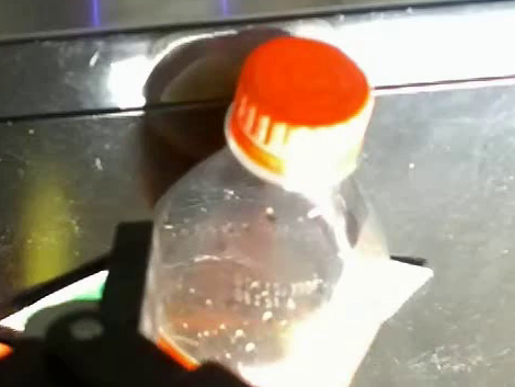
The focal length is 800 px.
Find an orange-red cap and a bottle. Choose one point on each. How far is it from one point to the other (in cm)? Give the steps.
Orange-red cap: at (304, 101), depth ≈ 17.8 cm
Bottle: at (270, 249), depth ≈ 19.6 cm
Offset in the image plane ≈ 3.5 cm
Depth offset = 19.6 - 17.8 = 1.8 cm
Total distance = √(offset in the image plane² + depth offset²) = √(3.5² + 1.8²) = 3.9 cm
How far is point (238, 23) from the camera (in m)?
0.207
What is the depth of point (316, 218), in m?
0.196
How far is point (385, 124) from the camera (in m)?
0.239
